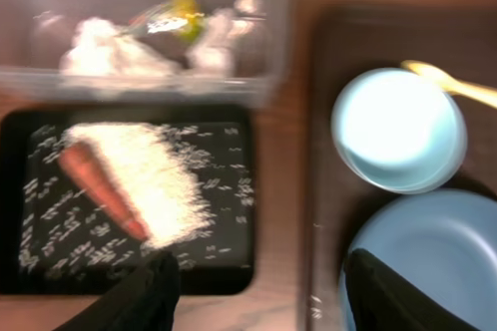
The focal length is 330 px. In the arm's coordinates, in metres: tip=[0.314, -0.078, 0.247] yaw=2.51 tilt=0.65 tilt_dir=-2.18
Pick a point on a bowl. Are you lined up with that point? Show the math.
Bowl: pixel (399, 133)
Going straight down, the gripper lands at: (259, 229)
Gap right in the image ≈ 0.152 m
Gap up in the image ≈ 0.107 m
Image right, in the arm's axes = (cos(yaw), sin(yaw)) = (cos(2.51), sin(2.51)) = (-0.807, 0.590)
Image up, in the arm's axes = (-sin(yaw), cos(yaw)) = (-0.590, -0.807)
Move = gap right × image right + gap up × image up = 0.152 × (-0.807, 0.590) + 0.107 × (-0.590, -0.807) = (-0.186, 0.003) m
Target = tip + move = (0.314, -0.078) + (-0.186, 0.003) = (0.128, -0.075) m
Length of the move = √((-0.186)² + 0.003²) = 0.186 m
Lined up (within 0.02 m)? 0.186 ≥ 0.02, so no
